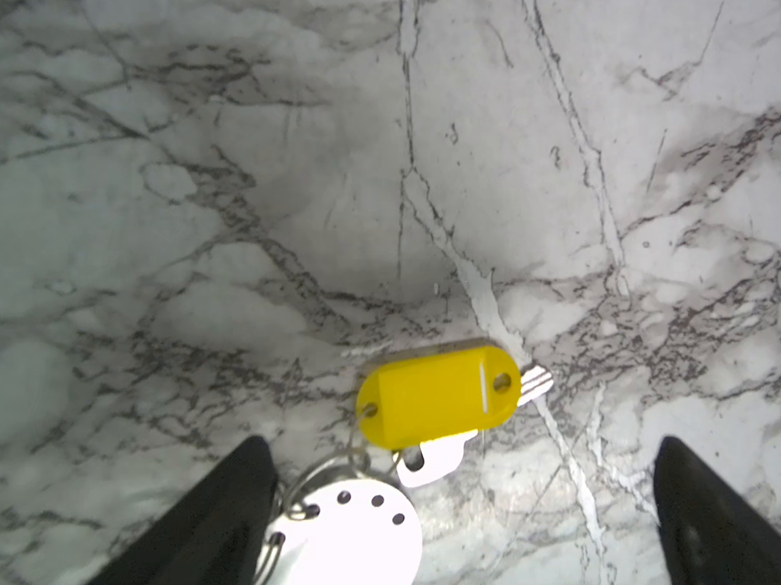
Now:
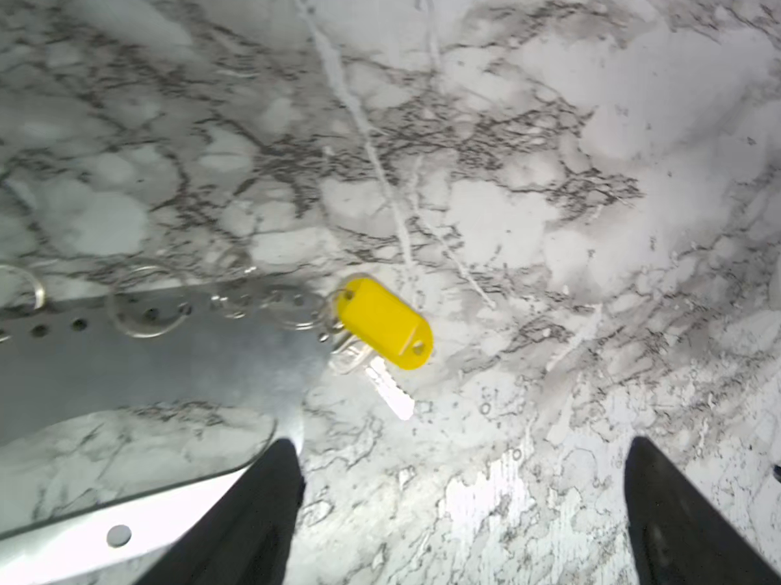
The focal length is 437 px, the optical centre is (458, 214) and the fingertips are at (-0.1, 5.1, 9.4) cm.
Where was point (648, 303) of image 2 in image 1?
out of view
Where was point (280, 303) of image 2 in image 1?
out of view
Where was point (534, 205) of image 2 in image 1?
[749, 409]
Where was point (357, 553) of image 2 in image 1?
out of view
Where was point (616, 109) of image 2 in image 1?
out of view
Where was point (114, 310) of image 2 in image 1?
out of view
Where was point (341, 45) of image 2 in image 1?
[492, 268]
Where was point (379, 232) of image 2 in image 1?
[556, 504]
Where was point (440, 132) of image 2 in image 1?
[625, 347]
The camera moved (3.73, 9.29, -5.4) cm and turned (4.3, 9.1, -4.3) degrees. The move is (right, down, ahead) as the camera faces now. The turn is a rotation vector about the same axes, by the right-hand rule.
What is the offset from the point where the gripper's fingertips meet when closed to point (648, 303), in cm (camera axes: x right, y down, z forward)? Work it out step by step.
Same point in image 1: out of view, so can't triangulate
Depth by eye ≈ 26.1 cm
Right of the camera ≈ 11.3 cm
Down from the camera ≈ 5.0 cm
Offset = (right, down, depth) - fingertips = (11.3, 5.0, 26.1) - (-0.1, 5.1, 9.4) = (11.4, -0.1, 16.7) cm
Would the fingertips close on that exact spot? no
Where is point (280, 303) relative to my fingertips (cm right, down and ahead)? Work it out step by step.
Same point in image 1: out of view, so can't triangulate
Depth by eye ≈ 17.0 cm
Right of the camera ≈ -7.0 cm
Down from the camera ≈ 3.3 cm
Offset = (right, down, depth) - fingertips = (-7.0, 3.3, 17.0) - (-0.1, 5.1, 9.4) = (-6.9, -1.8, 7.6) cm
Would the fingertips close on that exact spot? no
